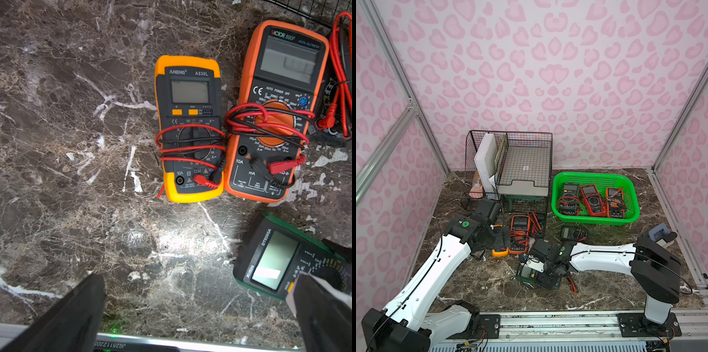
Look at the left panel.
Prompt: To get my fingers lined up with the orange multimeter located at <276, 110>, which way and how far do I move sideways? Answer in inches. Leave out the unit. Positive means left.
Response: -3.0

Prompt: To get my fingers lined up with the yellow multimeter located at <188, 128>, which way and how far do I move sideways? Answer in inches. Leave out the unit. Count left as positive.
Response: 0.4

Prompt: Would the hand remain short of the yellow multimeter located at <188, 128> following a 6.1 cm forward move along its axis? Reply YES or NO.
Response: YES

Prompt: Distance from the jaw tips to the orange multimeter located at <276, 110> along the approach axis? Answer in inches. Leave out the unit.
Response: 5.6

